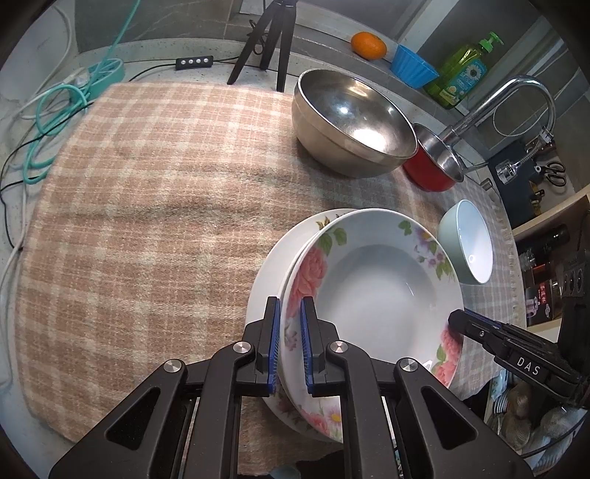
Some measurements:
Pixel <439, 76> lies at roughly 0.342 m from the camera.
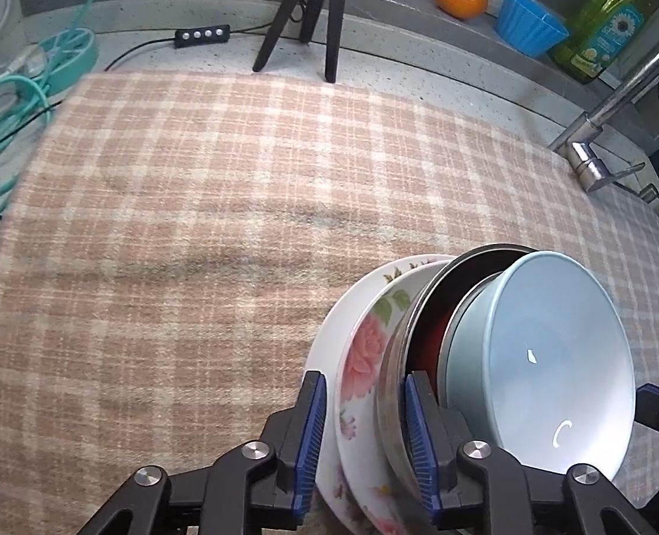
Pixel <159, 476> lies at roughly 0.067 m from the camera.
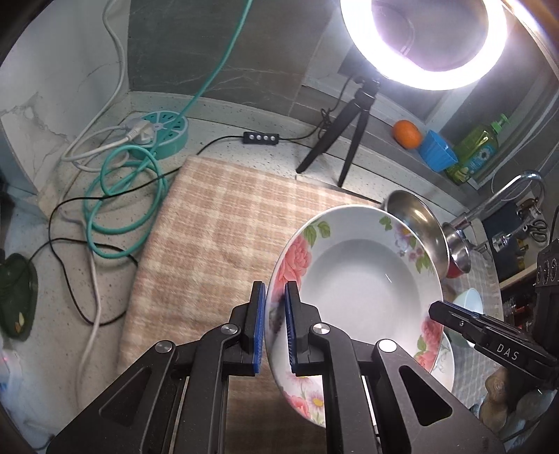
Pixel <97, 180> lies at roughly 0.248 m from the camera.
